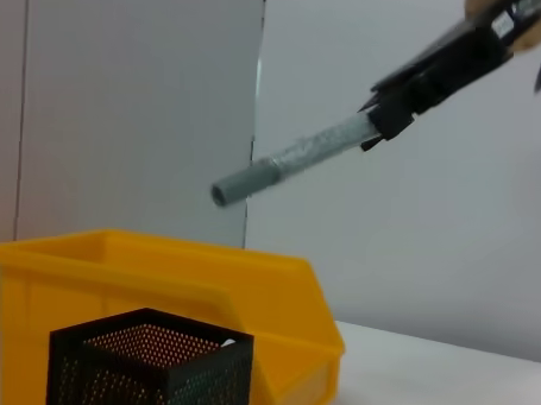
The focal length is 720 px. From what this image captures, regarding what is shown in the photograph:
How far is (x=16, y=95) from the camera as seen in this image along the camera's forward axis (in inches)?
21.55

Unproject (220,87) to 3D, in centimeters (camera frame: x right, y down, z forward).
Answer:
(-5.8, -13.4, 83.5)

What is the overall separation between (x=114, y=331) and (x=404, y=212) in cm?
54.5

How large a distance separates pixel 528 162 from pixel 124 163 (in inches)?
17.15

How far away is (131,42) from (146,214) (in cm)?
17.2

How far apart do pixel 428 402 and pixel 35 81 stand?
0.417 metres

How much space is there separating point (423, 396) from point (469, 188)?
284 millimetres

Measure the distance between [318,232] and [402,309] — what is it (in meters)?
0.136

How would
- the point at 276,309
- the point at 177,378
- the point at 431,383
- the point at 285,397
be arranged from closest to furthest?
the point at 177,378
the point at 285,397
the point at 276,309
the point at 431,383

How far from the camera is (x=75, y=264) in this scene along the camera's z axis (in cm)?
45.7

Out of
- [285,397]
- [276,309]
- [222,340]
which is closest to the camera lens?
[222,340]

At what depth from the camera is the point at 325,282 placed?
2.968 feet

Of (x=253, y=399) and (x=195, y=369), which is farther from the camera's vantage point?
(x=253, y=399)

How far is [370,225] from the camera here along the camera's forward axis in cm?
87.9

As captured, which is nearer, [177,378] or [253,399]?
[177,378]

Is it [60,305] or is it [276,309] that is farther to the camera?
[276,309]

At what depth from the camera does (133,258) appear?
59.2 centimetres

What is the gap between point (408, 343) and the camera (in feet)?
2.615

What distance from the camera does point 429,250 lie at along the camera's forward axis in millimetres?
854

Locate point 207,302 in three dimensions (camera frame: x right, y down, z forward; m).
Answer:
(-0.037, 0.059, 0.421)

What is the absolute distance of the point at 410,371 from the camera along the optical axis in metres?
0.704

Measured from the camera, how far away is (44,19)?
566 millimetres

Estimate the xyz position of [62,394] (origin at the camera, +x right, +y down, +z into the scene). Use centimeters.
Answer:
(-9.7, 9.0, 33.3)
